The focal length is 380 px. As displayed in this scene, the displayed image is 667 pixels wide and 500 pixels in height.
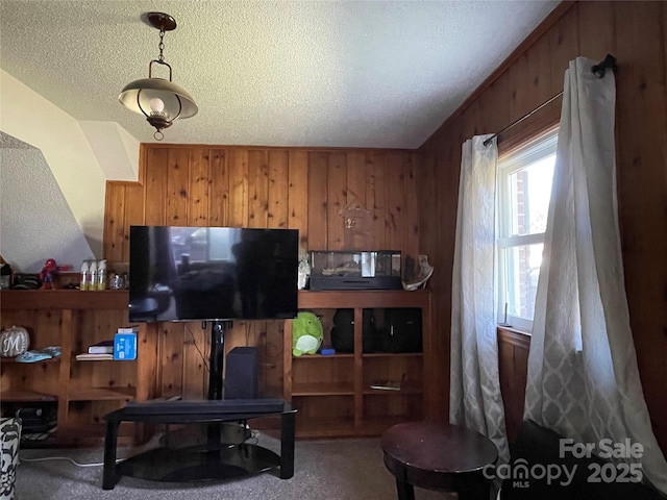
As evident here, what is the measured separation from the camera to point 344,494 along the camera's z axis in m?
2.23

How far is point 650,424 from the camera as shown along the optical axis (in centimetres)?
115

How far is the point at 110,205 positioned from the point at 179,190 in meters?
0.57

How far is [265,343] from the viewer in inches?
128

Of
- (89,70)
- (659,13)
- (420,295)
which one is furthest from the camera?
(420,295)

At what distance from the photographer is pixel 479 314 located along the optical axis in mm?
2061

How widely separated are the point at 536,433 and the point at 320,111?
7.13 ft

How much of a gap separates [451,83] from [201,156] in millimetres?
2165

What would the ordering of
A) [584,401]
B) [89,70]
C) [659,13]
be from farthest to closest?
[89,70], [584,401], [659,13]

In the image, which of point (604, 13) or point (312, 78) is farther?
point (312, 78)

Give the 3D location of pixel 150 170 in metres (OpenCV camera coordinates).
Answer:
(-1.59, -0.69, 3.30)

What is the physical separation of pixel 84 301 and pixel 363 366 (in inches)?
87.4

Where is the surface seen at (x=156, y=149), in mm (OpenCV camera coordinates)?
(-1535, -874, 3305)

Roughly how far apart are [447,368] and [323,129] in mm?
2019

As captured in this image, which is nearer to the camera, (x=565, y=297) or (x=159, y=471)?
(x=565, y=297)

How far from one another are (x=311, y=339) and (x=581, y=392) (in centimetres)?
201

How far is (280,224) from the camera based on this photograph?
3.36 meters

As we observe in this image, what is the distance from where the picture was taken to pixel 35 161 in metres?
2.55

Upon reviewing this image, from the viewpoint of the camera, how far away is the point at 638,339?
122cm

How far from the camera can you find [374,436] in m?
3.01

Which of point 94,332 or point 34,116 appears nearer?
point 34,116

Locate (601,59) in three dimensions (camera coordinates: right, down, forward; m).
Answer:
(0.96, -0.68, 1.36)

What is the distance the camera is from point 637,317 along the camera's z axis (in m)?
1.23
